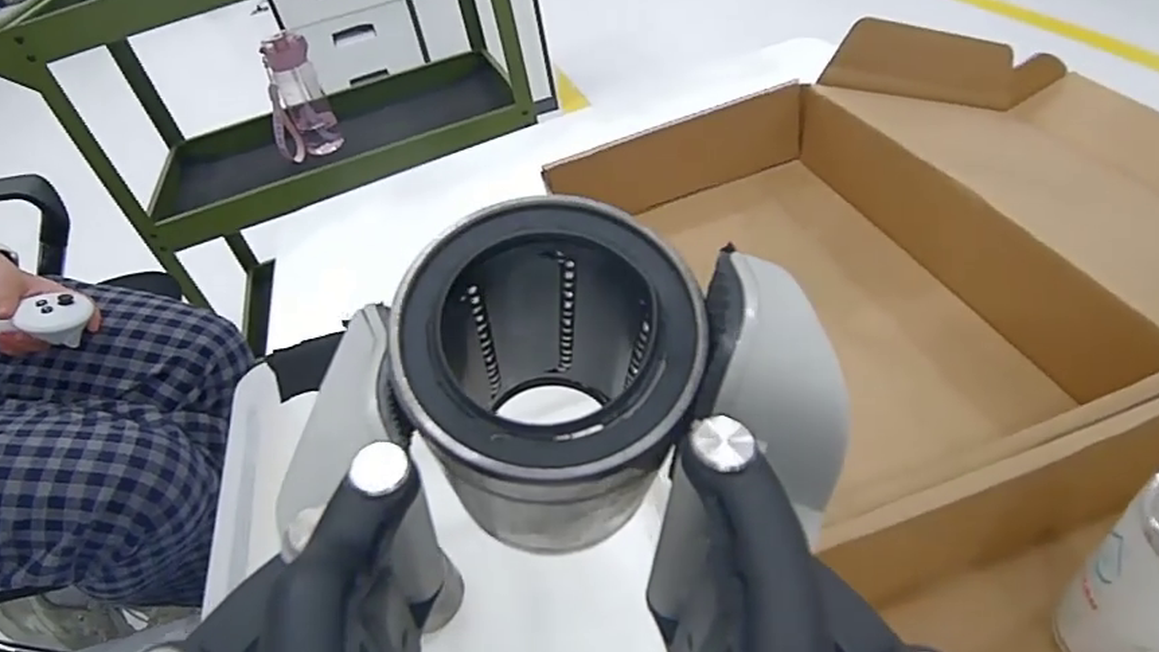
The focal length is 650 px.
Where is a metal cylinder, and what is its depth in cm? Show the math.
Position in the image: (550, 487)
Edge pixels: (432, 449), (690, 275)
Size in pixels = √((690 - 432)² + (449 - 275)²) = 311 px
True size ≈ 5.0 cm
Depth = focal length · true size / size in pixels = 650 · 5.0 / 311 = 10.5 cm
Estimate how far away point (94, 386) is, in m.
0.648
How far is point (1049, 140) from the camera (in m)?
0.477
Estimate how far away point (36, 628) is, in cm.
70.8
